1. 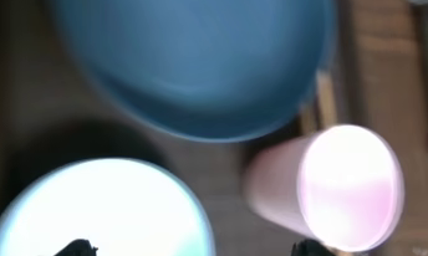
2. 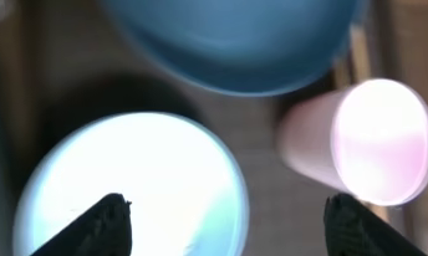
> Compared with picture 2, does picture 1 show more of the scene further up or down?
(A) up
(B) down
(A)
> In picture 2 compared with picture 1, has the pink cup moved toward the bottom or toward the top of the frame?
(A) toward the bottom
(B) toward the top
(B)
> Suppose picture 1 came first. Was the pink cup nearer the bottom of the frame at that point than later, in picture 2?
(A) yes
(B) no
(A)
